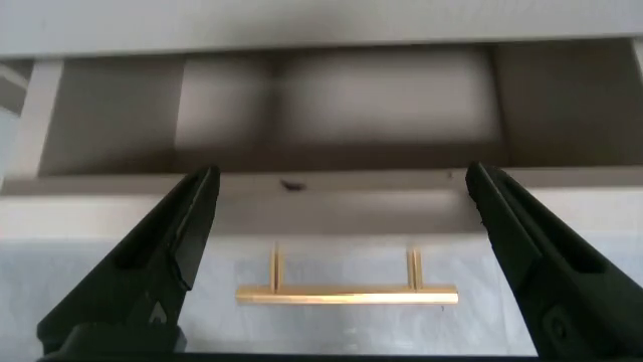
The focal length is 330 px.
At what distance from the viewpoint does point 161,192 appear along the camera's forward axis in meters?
0.150

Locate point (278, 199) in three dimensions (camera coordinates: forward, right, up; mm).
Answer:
(147, -18, -8)

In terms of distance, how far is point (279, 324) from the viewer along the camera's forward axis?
62.9 centimetres

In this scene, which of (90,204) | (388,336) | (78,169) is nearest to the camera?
(90,204)

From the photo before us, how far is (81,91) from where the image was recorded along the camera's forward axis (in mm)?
205

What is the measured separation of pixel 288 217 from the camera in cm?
14.7

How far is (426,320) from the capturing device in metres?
0.618

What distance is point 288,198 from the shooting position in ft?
0.482

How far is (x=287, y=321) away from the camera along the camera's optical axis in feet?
2.064

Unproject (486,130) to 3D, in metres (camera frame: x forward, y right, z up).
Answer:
(0.299, 0.152, 0.046)

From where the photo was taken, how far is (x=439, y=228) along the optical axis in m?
0.142

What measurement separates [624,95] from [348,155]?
19.2 cm

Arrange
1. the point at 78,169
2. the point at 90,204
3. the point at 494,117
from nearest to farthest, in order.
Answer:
the point at 90,204
the point at 78,169
the point at 494,117

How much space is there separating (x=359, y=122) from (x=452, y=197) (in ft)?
0.601

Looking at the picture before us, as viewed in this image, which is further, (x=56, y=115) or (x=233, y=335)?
(x=233, y=335)

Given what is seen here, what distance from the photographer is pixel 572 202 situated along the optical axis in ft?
0.463

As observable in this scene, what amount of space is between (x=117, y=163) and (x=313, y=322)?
50.2cm

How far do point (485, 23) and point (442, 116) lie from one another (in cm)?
16.5

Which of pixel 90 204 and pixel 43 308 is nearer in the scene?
pixel 90 204

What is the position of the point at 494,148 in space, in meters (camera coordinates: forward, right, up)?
(0.297, 0.158, 0.030)

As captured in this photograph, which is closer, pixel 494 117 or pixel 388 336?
pixel 494 117

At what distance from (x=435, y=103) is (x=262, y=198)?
226 mm

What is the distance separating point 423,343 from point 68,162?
628mm
